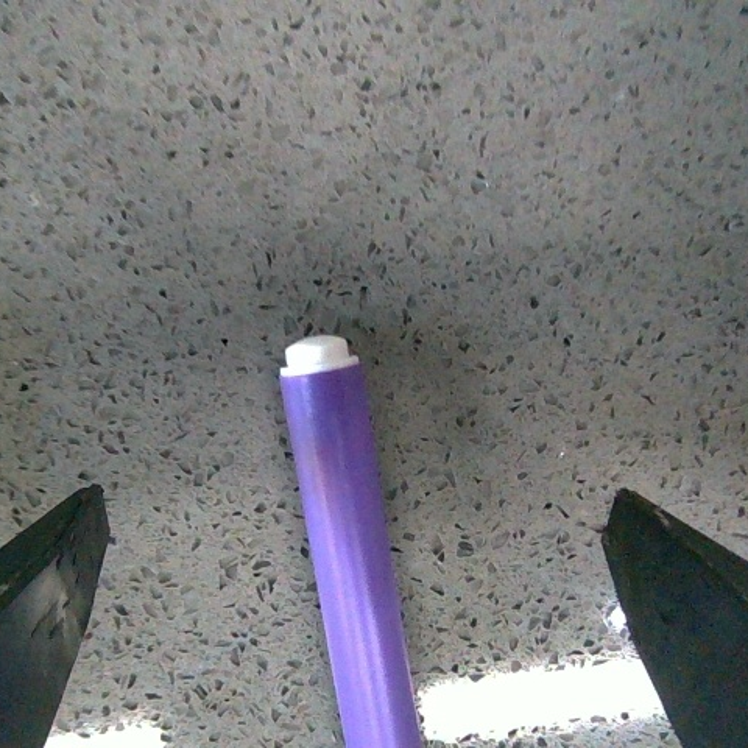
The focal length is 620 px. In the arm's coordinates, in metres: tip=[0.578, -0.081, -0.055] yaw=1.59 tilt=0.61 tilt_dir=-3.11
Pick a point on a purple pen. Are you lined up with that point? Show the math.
Purple pen: at (345, 547)
Spot straight below the gripper: (341, 503)
Error right in the image ≈ 0.001 m
Error up in the image ≈ -0.009 m
Image right, in the arm's axes = (cos(yaw), sin(yaw)) = (cos(1.59), sin(1.59)) = (-0.019, 1.000)
Image up, in the arm's axes = (-sin(yaw), cos(yaw)) = (-1.000, -0.019)
Move = error right × image right + error up × image up = 0.001 × (-0.019, 1.000) + (-0.009) × (-1.000, -0.019) = (0.009, 0.001) m
New position = tip + move = (0.578, -0.081) + (0.009, 0.001) = (0.587, -0.080) m
Length of the move = √(0.009² + 0.001²) = 0.009 m
Lined up (within 0.02 m)? 0.009 < 0.02, so yes
